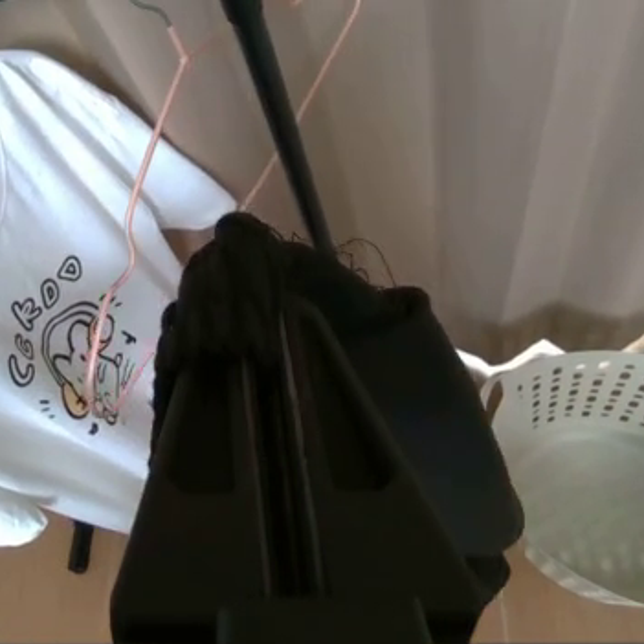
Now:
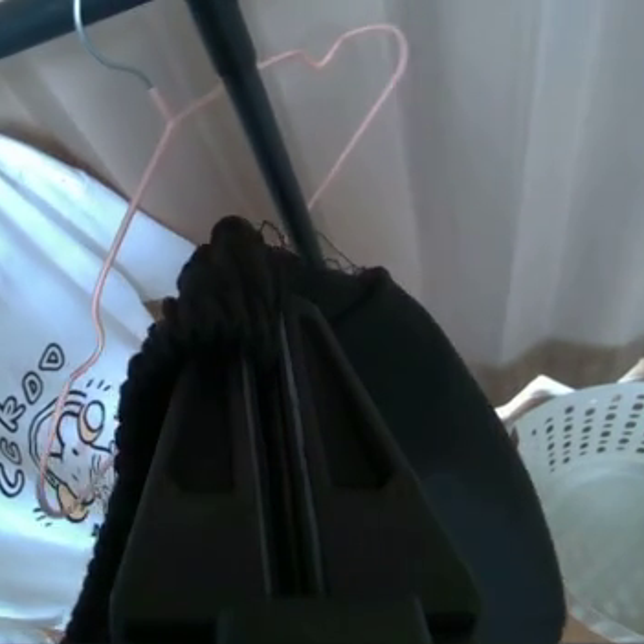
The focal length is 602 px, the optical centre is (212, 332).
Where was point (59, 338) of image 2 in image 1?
[79, 252]
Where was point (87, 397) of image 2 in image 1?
[99, 309]
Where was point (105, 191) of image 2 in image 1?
[135, 119]
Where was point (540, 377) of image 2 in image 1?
[542, 341]
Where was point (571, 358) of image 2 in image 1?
[575, 325]
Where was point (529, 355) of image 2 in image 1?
[534, 317]
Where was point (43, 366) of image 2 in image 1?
[61, 275]
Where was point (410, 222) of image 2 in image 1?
[425, 175]
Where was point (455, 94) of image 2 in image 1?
[479, 51]
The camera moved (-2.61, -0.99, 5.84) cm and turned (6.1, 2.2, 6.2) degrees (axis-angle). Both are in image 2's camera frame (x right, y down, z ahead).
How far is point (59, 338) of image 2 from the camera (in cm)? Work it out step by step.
In image 1: (79, 252)
Lens distortion: small
Corrected for the turn = (79, 252) rotated by (-6.1, -2.2, -6.2) degrees = (51, 332)
Parallax in x = 51 − 59 = -8 px, too small to triangulate
Depth by eye ≈ 65.7 cm
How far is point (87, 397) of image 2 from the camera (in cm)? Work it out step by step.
In image 1: (99, 309)
Lens distortion: small
Corrected for the turn = (99, 309) rotated by (-6.1, -2.2, -6.2) degrees = (76, 387)
Parallax in x = 76 − 87 = -11 px
Pixels from centre = 76 − 212 = -136 px
Depth = (focal length × move right − pixels from centre × move ahead) ÷ parallax = (602 × (-2.61) − (-136) × 5.84) ÷ (-11) = (-1571.22 − (-794.24)) ÷ (-11) = -776.98 ÷ (-11) = 70.6 cm
